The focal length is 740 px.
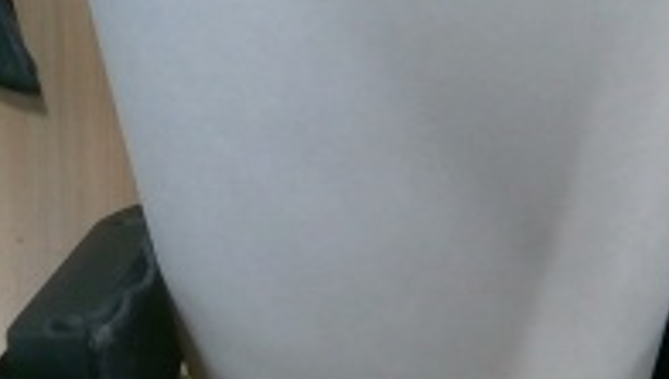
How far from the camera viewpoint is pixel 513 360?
2.57 inches

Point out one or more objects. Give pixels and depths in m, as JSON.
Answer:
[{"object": "cup wall", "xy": [404, 175], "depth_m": 0.055}]

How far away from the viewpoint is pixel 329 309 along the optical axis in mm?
63

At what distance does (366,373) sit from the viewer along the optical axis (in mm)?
66

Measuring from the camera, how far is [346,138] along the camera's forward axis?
5.4 cm

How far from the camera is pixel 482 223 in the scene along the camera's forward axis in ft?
0.19

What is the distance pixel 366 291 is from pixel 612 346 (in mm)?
26

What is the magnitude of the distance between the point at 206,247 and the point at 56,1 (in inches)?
9.30

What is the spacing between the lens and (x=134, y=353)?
74 millimetres

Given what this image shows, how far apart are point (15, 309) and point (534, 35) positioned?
0.20 m

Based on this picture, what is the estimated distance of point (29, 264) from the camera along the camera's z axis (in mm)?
216

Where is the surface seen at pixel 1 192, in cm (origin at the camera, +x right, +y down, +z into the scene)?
(-10.3, 0.1, 23.0)

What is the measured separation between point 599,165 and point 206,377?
4.7 cm

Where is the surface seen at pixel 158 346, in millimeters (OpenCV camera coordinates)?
(-19, 17, 80)

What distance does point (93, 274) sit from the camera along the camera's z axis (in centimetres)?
7.8
